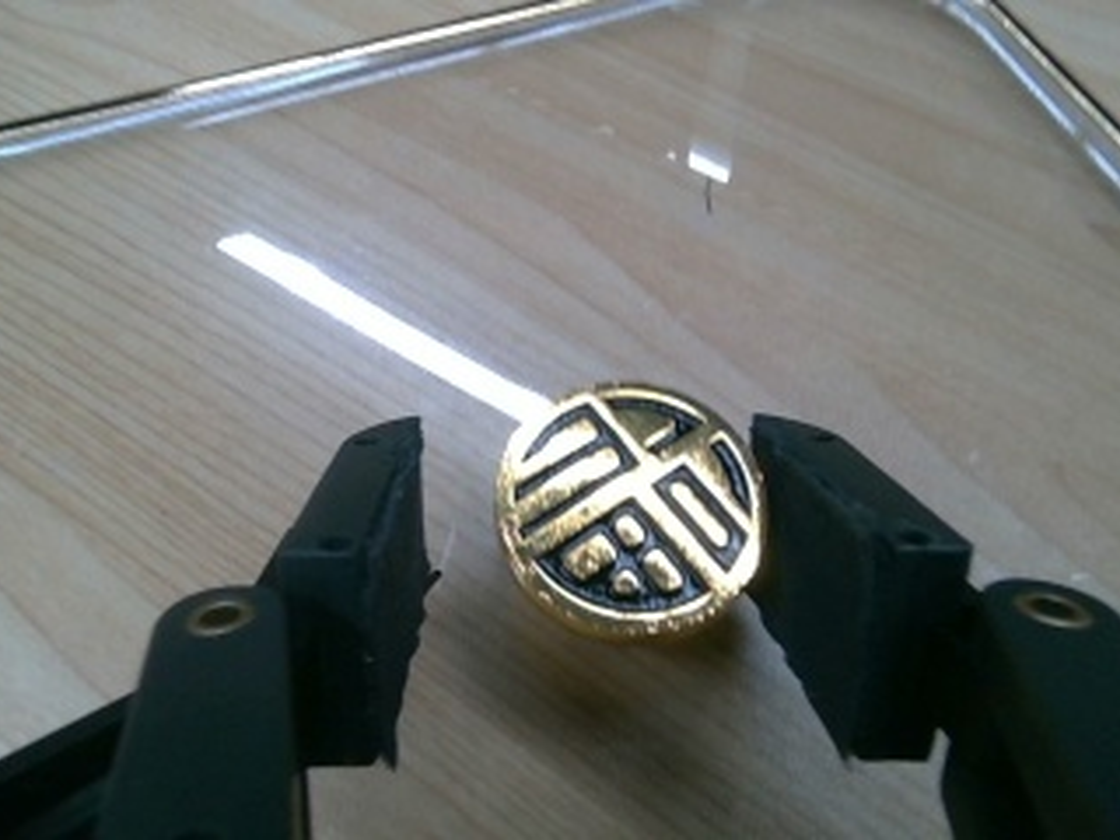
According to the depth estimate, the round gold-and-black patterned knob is 84 mm from the camera.
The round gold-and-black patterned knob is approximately 29 mm in width.
